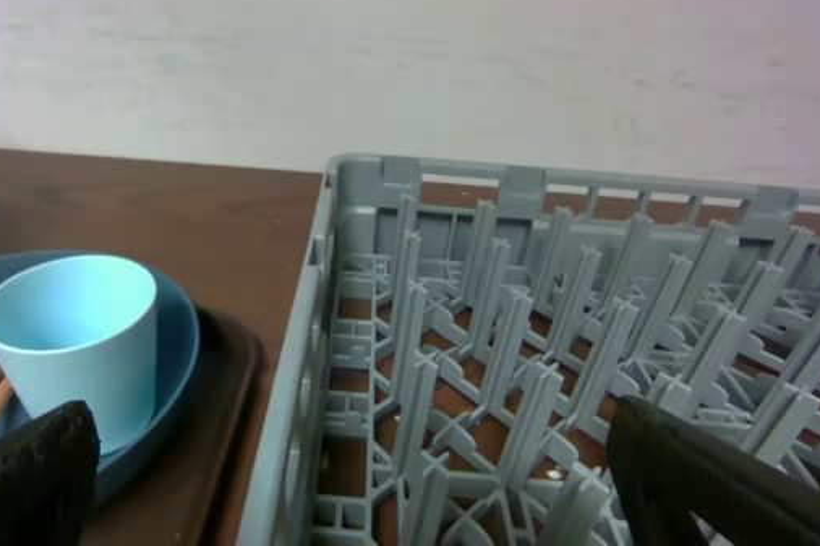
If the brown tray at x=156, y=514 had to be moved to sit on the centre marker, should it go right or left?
right
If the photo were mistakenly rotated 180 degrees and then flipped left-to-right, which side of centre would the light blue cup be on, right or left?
left
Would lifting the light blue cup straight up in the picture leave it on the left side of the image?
yes
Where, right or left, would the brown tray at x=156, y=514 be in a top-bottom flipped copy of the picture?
left
